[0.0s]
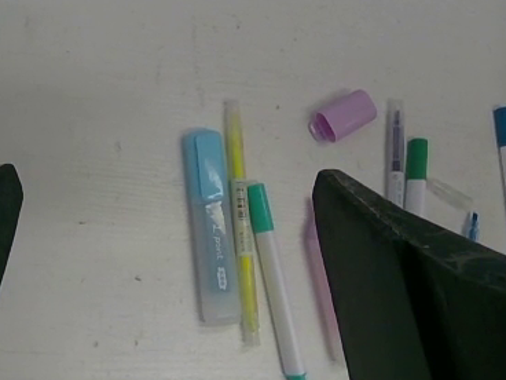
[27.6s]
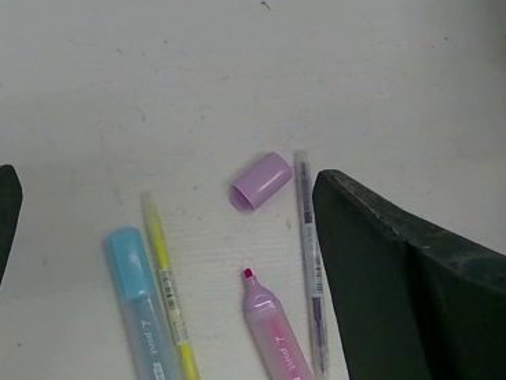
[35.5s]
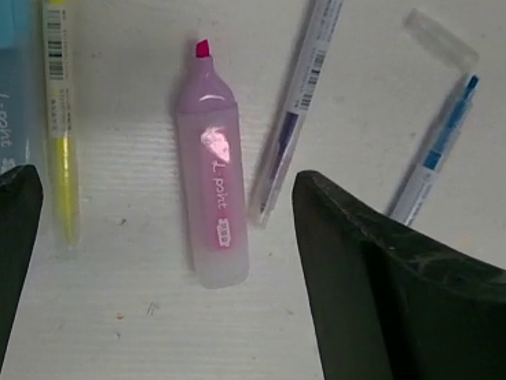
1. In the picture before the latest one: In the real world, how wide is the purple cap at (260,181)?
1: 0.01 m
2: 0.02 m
2: 0.02 m
